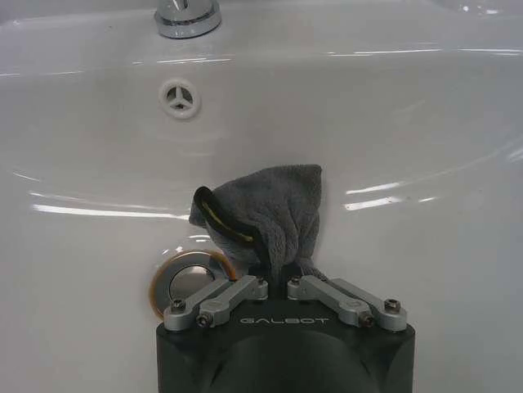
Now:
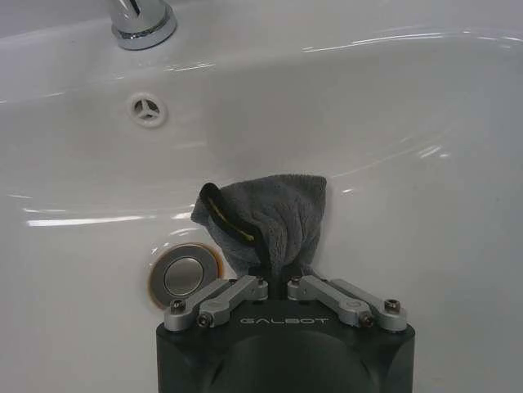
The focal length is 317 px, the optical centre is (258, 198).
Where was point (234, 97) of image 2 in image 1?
[273, 96]
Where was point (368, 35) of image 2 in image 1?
[422, 45]
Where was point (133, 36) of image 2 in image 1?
[174, 24]
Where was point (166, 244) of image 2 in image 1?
[177, 247]
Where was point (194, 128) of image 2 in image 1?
[226, 125]
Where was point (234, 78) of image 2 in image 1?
[276, 75]
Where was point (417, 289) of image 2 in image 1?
[455, 325]
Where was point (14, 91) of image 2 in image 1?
[44, 66]
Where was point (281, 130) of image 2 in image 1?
[317, 137]
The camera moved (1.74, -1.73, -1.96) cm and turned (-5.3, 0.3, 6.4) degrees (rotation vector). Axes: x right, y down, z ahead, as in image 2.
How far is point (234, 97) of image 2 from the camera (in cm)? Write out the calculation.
Match in image 1: (273, 96)
Lens distortion: small
Without the rotation = (273, 96) rotated by (5.3, -0.3, -6.4) degrees = (258, 62)
Disparity in y = 62 - 97 = -35 px
Pixels from centre = 62 - 198 = -136 px
Depth = (focal length * move down - pixels from centre * move ahead) / disparity = (317 * (-1.73) - (-136) * (-1.96)) / (-35) = (-548.41 - 266.56) / (-35) = -814.97 / (-35) = 23.3 cm
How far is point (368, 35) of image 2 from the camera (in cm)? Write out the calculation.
Match in image 1: (422, 45)
Lens distortion: small
Without the rotation = (422, 45) rotated by (5.3, -0.3, -6.4) degrees = (408, -11)
Disparity in y = -11 - 35 = -46 px
Pixels from centre = -11 - 198 = -209 px
Depth = (focal length * move down - pixels from centre * move ahead) / disparity = (317 * (-1.73) - (-209) * (-1.96)) / (-46) = (-548.41 - 409.64) / (-46) = -958.05 / (-46) = 20.8 cm
